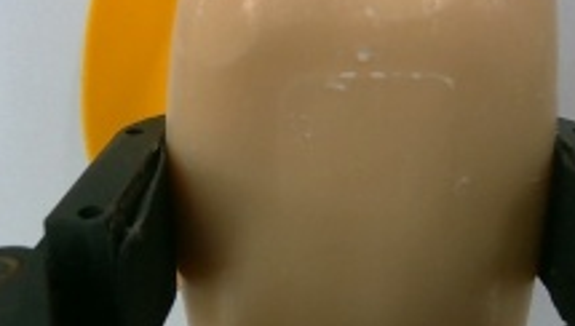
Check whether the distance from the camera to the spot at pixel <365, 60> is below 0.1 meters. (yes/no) yes
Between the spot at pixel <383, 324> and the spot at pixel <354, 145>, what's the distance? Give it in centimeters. 2.6 centimeters
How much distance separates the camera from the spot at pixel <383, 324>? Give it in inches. 3.2 inches
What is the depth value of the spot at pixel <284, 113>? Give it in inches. 2.9 inches
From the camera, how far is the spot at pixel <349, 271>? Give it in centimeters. 8.0 centimeters
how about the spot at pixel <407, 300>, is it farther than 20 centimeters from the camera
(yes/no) no
